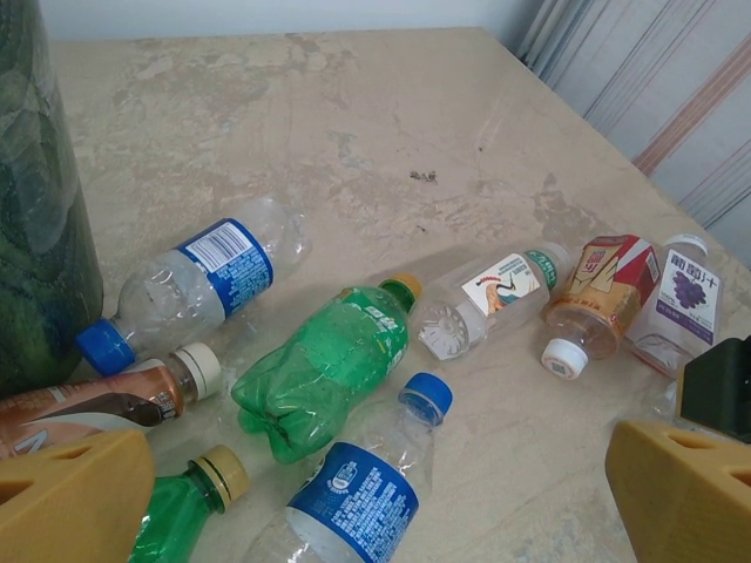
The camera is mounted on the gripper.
### With x growing to the right, is centre_x minus the tan cap seen at (228, 473)'s x greater than zero?
yes

### Sorting by position in the frame with the lowest in the image listed first, which of the crushed green bottle seen at (323, 370) or the tan cap seen at (228, 473) comes first?
the tan cap

